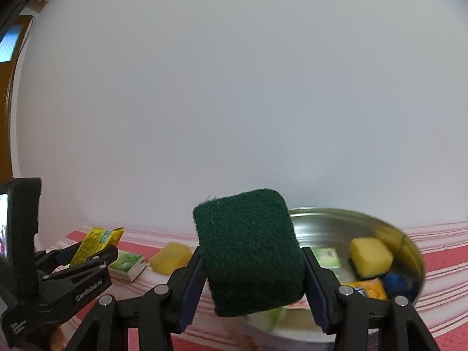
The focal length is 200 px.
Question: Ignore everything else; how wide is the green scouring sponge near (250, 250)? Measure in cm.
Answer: I'd say 5 centimetres.

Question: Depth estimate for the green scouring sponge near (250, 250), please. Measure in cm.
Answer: It's roughly 10 centimetres from the lens.

